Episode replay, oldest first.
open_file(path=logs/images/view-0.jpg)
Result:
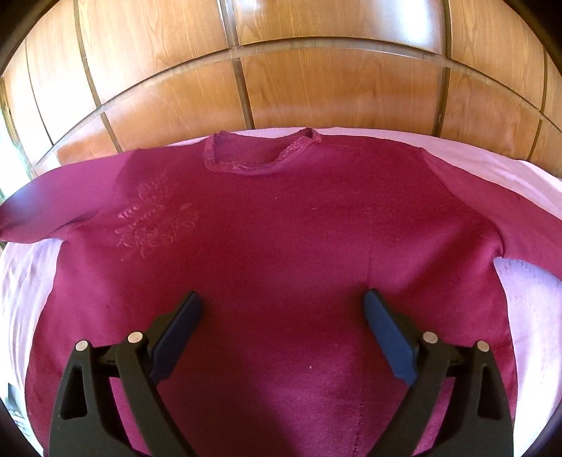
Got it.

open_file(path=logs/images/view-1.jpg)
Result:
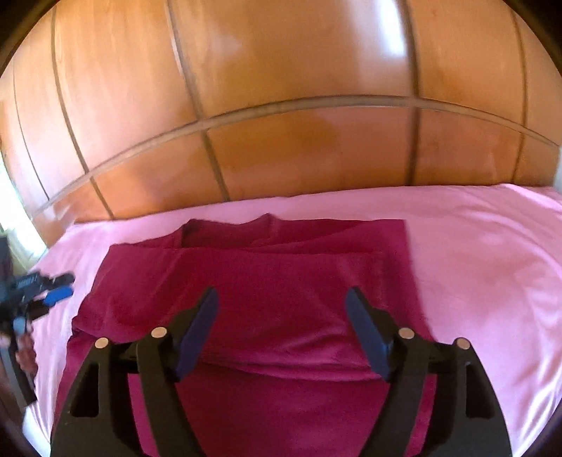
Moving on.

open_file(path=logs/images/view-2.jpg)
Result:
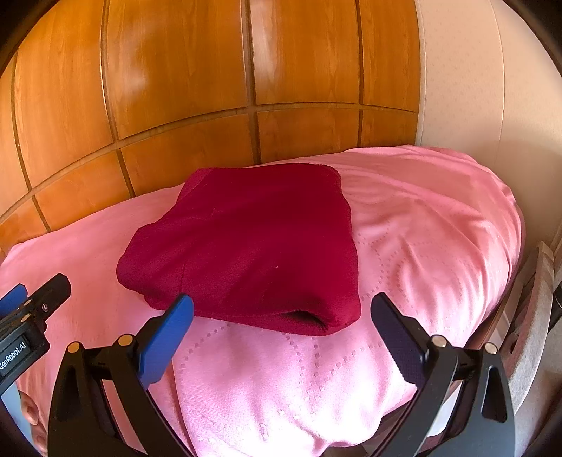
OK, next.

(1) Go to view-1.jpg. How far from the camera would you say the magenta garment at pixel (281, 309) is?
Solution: Looks like 15.8 cm.
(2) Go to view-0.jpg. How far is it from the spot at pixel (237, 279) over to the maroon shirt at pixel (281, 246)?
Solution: Somewhere around 3.2 cm.
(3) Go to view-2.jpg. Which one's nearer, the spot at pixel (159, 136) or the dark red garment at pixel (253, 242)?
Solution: The dark red garment at pixel (253, 242) is closer to the camera.
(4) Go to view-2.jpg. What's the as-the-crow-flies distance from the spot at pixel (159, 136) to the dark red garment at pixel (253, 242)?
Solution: It's about 47.6 cm.
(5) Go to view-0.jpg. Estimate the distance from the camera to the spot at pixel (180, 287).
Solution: 11.8 cm from the camera.
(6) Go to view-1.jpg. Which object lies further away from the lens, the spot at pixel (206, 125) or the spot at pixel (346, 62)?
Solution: The more distant is the spot at pixel (206, 125).
